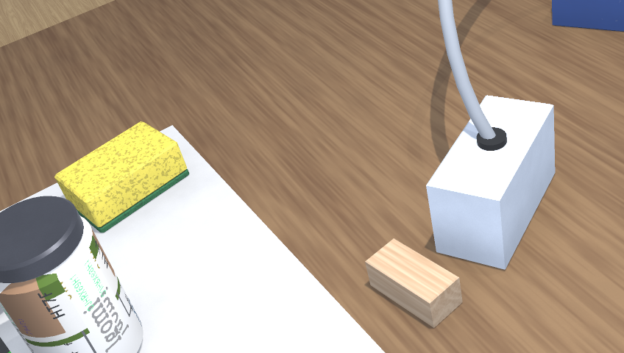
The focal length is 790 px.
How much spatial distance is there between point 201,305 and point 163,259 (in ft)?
0.23

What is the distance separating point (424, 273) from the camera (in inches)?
21.06

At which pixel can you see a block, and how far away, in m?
[414, 282], 0.531 m

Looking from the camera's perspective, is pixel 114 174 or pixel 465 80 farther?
pixel 114 174

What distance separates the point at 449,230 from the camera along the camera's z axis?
0.56m

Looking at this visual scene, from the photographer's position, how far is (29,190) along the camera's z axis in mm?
761

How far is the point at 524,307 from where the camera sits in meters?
0.53

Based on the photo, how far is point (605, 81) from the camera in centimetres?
70.4

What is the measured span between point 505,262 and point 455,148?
8.8cm

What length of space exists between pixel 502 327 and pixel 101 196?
1.148ft

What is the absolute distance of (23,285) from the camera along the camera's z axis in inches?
19.14

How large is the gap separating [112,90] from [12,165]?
5.64 inches

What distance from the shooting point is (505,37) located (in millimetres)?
796

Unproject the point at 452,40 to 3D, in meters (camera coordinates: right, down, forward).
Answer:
(0.098, -0.095, 0.544)

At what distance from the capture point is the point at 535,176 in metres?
0.58

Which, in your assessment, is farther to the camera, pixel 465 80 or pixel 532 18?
pixel 532 18

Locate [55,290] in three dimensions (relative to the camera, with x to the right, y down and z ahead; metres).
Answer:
(-0.160, 0.072, 0.492)

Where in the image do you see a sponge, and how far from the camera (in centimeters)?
(122,176), 67.8 centimeters

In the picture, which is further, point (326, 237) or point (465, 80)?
point (326, 237)
